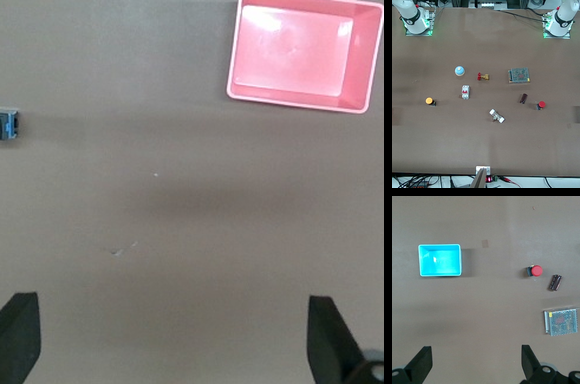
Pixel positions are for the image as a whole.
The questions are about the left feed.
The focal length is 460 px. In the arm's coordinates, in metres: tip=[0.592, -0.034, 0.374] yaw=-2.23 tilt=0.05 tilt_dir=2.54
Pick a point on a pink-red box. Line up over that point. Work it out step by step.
Pink-red box: pixel (364, 65)
Going straight down, the gripper lands at: (195, 140)
Error right in the picture ≈ 0.180 m
Error up in the picture ≈ 0.084 m
Picture right, in the arm's axes = (cos(yaw), sin(yaw)) = (cos(-2.23), sin(-2.23)) = (-0.612, -0.790)
Picture up, in the arm's axes = (-sin(yaw), cos(yaw)) = (0.790, -0.612)
Move = error right × picture right + error up × picture up = 0.180 × (-0.612, -0.790) + 0.084 × (0.790, -0.612) = (-0.044, -0.194) m
Target = tip + move = (0.592, -0.034) + (-0.044, -0.194) = (0.548, -0.228) m
Distance to move = √((-0.044)² + (-0.194)²) = 0.199 m
Lined up before the move (within 0.02 m)? 0.199 ≥ 0.02, so no
